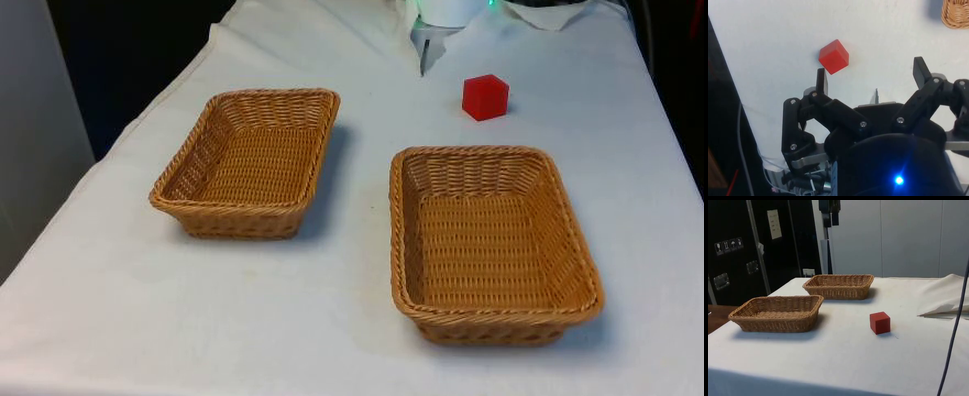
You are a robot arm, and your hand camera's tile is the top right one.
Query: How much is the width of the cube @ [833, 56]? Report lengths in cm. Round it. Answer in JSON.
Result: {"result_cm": 7}
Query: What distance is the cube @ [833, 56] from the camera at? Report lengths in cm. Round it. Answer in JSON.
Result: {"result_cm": 54}
